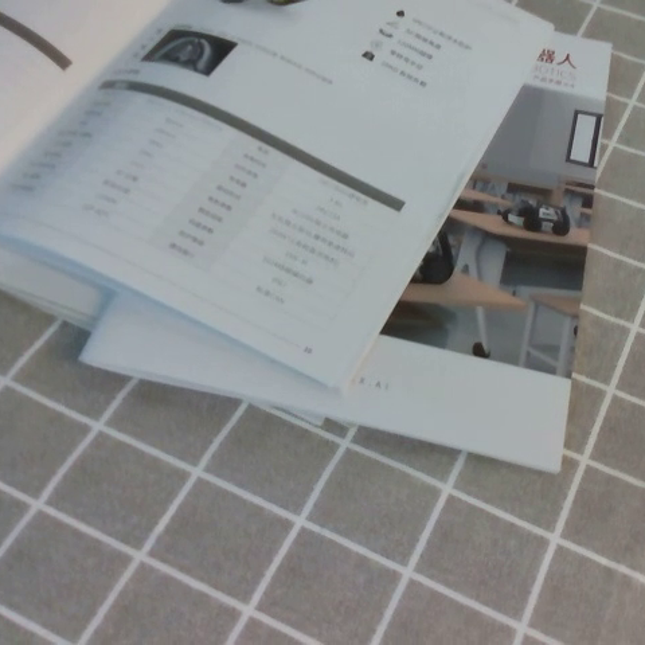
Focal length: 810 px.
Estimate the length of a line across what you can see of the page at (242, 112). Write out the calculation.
True span ≈ 19.5 cm
Endpoints: (129, 50), (440, 222)
Span in the image = √((440 - 129)² + (222 - 50)²) = 355 px
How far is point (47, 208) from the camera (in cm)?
37.3
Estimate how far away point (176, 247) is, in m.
0.368
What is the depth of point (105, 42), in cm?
44.6
